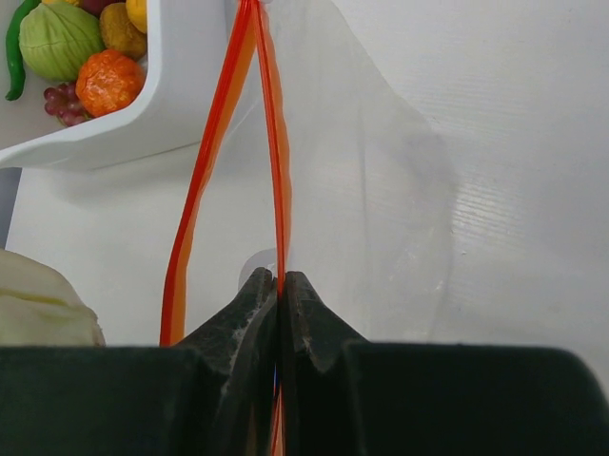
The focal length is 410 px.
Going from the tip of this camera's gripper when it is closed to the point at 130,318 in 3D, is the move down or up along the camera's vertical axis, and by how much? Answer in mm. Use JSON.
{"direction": "down", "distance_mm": 94}

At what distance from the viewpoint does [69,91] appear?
19.16 inches

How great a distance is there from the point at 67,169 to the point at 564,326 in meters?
0.56

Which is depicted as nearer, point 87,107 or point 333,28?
point 333,28

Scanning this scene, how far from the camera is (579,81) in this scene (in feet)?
1.06

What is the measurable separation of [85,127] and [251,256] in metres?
0.18

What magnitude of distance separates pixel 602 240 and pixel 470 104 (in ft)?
0.48

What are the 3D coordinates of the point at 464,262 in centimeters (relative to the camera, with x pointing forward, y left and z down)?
(35.0, -13.4, 2.9)

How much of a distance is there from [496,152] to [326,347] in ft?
1.04

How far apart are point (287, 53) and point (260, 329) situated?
365 millimetres

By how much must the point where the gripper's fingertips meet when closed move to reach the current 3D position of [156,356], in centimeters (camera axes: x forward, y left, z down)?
(-11.4, 0.4, -0.6)

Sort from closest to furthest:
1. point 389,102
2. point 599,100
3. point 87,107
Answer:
point 599,100 < point 389,102 < point 87,107

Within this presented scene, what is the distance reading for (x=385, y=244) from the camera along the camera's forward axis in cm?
36.4

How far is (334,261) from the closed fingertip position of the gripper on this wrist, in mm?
225

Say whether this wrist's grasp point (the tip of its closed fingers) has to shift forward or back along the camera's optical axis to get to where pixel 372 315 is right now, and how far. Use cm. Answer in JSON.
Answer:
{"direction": "forward", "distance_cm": 21.2}

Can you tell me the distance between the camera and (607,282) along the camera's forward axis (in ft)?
1.02

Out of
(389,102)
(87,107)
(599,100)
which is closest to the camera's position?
(599,100)

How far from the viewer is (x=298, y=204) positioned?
383 mm

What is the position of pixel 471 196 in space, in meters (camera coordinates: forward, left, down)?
(0.350, -0.140, -0.027)

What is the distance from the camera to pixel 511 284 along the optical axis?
1.102 ft

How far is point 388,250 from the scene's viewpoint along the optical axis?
36.3cm

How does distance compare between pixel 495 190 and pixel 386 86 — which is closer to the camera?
pixel 495 190

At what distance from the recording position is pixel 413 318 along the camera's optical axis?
356 millimetres

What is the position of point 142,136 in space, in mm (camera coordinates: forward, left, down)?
(389, 157, -89)

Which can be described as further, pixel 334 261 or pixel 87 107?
pixel 87 107

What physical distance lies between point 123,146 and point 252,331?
1.261ft

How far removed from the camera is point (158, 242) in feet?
1.58
